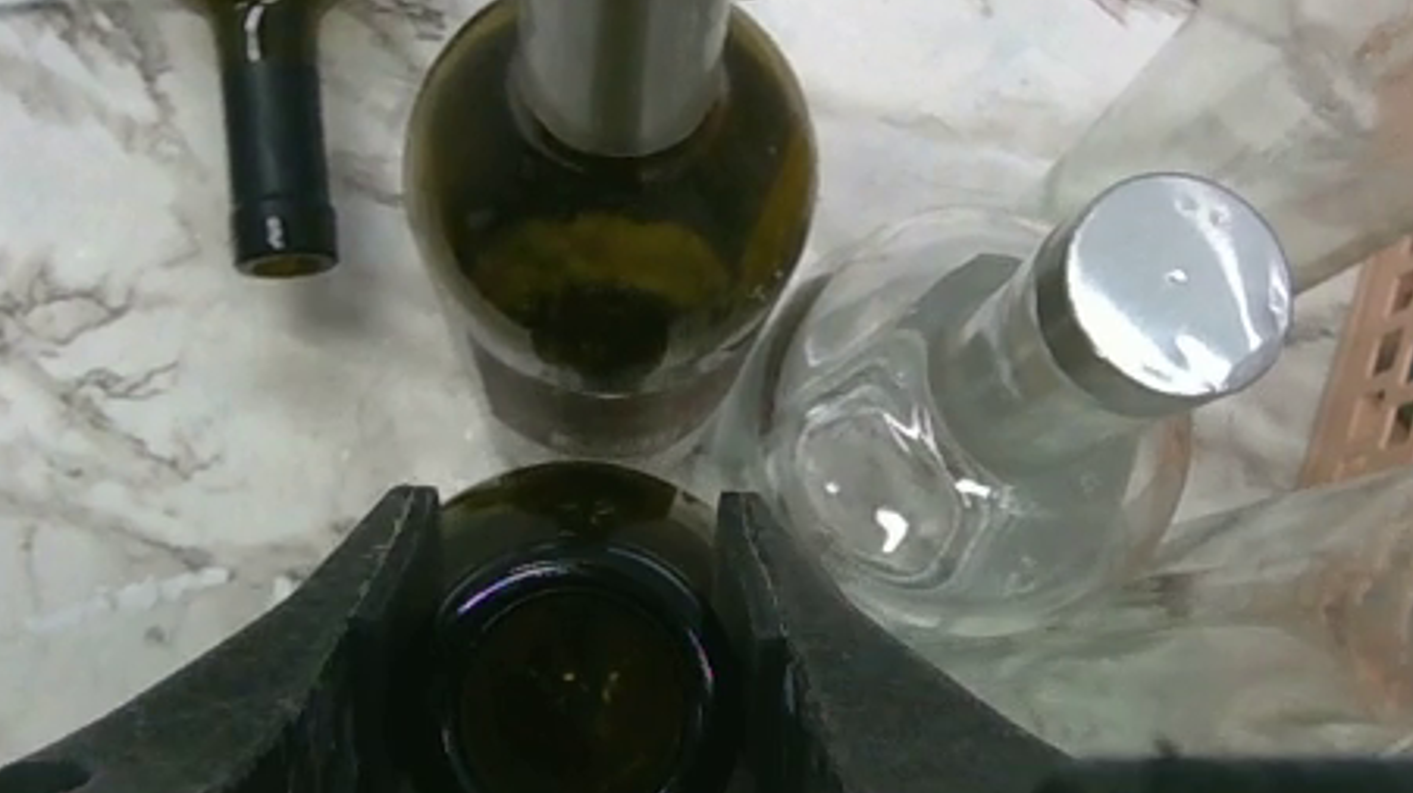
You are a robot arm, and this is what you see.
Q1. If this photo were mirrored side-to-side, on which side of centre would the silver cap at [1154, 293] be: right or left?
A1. left

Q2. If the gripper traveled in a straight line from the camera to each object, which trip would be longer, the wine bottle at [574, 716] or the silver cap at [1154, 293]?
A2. the silver cap

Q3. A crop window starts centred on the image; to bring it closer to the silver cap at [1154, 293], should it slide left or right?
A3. right

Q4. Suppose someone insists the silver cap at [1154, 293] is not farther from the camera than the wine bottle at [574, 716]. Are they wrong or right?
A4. wrong

